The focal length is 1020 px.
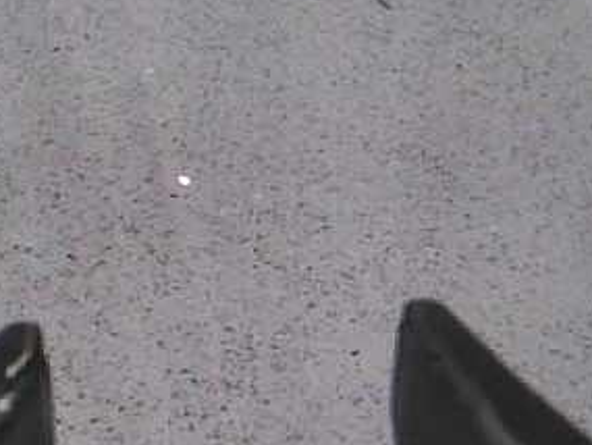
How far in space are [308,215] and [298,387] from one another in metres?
0.08

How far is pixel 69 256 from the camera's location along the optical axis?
38.6 centimetres

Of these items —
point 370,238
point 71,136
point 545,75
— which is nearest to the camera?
point 370,238

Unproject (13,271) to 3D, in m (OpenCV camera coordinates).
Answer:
(-0.106, 0.018, 0.381)

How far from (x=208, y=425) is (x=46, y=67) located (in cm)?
20.1

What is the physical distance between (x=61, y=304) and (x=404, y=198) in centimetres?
14.0

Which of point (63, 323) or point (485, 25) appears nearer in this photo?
point (63, 323)

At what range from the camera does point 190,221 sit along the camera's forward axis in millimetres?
400

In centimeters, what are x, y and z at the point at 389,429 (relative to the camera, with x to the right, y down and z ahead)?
(3.0, 6.6, 34.3)

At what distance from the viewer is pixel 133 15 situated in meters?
0.49

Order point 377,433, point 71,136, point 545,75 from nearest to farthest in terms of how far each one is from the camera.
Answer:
point 377,433 → point 71,136 → point 545,75

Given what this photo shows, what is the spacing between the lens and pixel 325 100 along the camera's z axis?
1.478 feet

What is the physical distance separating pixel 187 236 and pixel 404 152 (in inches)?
3.90

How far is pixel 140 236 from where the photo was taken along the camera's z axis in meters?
0.40

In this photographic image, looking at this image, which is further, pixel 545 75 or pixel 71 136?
pixel 545 75

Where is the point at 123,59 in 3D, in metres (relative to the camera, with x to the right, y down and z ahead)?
(-0.080, -0.076, 0.467)

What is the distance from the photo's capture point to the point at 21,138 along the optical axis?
0.43m

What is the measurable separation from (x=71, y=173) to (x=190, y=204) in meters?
0.05

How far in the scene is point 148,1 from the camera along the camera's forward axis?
498mm

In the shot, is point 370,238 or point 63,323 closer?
point 63,323

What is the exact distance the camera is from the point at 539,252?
1.297 feet

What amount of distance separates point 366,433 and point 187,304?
7.8 cm

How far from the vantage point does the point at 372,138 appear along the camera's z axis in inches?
17.12
